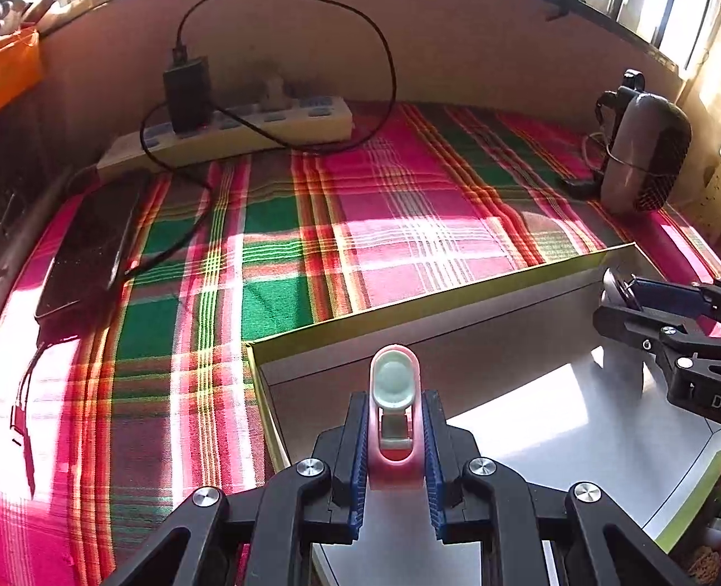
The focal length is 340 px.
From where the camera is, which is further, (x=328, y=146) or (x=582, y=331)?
(x=328, y=146)

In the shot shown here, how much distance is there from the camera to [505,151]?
1.072 ft

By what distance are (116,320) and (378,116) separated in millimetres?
328

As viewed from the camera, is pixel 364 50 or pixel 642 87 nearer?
pixel 642 87

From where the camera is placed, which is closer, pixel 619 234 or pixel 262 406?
pixel 262 406

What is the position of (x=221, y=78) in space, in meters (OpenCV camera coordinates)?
(-0.169, -0.252, 0.323)

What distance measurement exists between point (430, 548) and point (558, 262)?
15.0 cm

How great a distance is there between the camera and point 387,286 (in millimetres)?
187

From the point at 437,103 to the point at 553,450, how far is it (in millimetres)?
435

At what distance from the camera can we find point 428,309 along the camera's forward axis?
5.71 inches

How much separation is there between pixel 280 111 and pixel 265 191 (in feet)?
0.371

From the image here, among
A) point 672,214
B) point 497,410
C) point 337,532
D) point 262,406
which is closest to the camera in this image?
point 337,532

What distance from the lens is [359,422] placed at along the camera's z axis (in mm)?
95

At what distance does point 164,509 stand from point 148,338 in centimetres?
8.9

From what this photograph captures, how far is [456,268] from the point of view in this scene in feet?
0.652

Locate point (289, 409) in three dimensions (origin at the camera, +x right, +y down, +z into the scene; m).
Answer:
(-0.031, 0.049, 0.137)

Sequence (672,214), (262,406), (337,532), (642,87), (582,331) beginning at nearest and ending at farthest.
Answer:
(337,532) → (262,406) → (582,331) → (642,87) → (672,214)

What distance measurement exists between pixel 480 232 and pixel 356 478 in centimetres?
19.4

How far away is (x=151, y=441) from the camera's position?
0.125 meters

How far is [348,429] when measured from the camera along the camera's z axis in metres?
0.092

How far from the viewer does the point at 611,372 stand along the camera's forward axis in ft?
0.501

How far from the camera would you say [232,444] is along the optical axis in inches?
5.04

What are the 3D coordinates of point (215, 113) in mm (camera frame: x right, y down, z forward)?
(-150, -182, 292)
